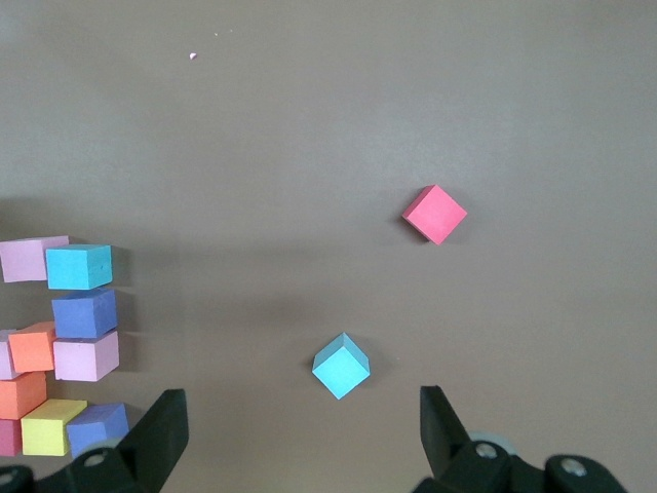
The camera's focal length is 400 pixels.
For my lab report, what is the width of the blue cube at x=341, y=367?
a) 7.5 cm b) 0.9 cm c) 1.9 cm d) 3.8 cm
a)
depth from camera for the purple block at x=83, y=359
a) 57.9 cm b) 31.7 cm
a)
